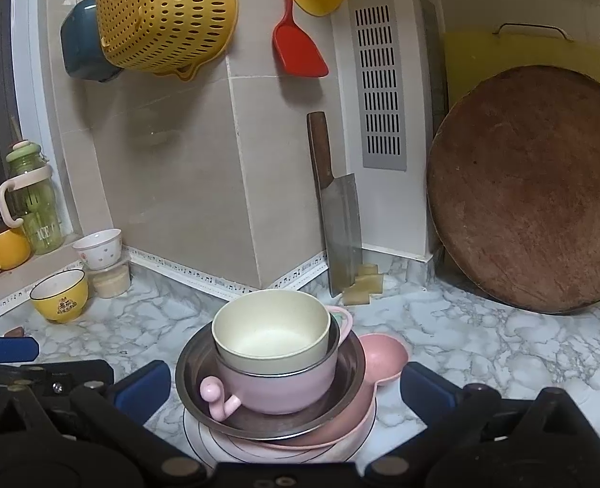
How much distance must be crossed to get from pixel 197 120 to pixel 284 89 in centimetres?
12.6

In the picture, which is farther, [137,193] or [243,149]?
[137,193]

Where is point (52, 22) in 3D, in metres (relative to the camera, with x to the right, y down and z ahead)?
(-0.527, -0.507, 0.523)

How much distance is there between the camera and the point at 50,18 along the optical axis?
0.522 meters

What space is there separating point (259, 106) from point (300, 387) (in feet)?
1.108

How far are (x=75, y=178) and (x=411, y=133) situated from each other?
2.255 feet

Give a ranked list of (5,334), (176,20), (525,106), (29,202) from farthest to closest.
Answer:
(29,202), (5,334), (525,106), (176,20)

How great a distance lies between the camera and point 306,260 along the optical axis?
22.28 inches

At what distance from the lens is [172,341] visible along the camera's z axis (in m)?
0.520

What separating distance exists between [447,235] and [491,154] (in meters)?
0.152

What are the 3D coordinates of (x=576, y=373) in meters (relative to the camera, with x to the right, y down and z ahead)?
(0.377, 0.161, 0.349)

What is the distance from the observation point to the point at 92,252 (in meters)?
0.624

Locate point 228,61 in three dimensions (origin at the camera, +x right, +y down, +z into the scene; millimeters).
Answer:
(-83, -220, 380)

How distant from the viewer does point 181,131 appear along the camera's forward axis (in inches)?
18.77

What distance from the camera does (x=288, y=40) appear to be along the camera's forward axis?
431mm

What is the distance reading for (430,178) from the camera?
519 millimetres

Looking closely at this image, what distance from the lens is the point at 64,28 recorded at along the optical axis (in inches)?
17.58

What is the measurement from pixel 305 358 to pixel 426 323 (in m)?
0.286

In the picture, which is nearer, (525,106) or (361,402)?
(361,402)

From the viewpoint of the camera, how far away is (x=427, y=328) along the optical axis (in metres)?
0.492

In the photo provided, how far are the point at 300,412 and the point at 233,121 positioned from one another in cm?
33.2

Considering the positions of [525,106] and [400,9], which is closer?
[525,106]

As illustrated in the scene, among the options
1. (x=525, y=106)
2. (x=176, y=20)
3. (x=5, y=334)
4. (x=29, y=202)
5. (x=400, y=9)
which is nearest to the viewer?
(x=176, y=20)
